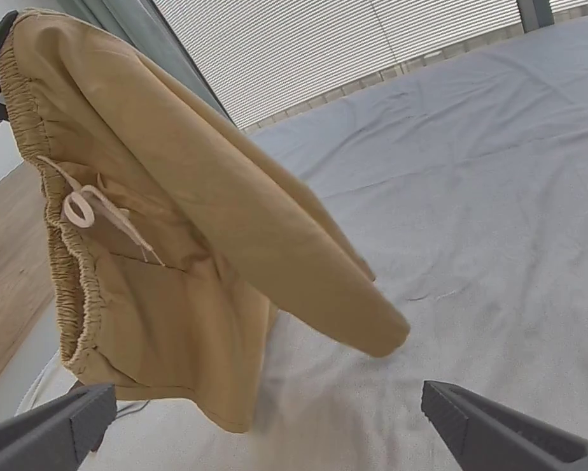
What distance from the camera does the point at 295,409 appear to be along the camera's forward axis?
1.381 ft

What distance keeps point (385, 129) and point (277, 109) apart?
2.485ft

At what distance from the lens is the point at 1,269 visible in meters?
0.773

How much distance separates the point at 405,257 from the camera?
20.31 inches

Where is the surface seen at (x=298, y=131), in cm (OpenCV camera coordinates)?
(2.0, -37.5, 116.5)

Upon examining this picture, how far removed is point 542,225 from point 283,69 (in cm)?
122.8

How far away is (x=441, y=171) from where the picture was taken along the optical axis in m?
0.617

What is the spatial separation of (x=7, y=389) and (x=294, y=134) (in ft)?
4.100

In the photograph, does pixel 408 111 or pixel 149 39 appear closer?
pixel 408 111

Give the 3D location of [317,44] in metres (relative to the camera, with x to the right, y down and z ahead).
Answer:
(0.105, -0.781, 1.236)

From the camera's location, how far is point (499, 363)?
33.1 cm

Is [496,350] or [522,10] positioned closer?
[496,350]

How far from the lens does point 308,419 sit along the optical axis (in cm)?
40.1

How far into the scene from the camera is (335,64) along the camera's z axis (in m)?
1.280

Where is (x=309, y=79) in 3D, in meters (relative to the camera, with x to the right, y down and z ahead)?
(0.074, -0.671, 1.347)

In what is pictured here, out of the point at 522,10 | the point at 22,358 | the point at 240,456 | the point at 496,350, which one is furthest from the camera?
the point at 522,10

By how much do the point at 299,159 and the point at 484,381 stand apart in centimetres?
78.3

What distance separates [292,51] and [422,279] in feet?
3.868

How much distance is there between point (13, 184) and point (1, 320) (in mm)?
441

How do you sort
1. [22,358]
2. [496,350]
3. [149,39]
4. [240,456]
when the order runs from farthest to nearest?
[149,39] → [22,358] → [240,456] → [496,350]

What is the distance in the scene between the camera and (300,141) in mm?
1081

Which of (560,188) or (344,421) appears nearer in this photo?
(344,421)

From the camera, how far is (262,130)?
1.409 metres
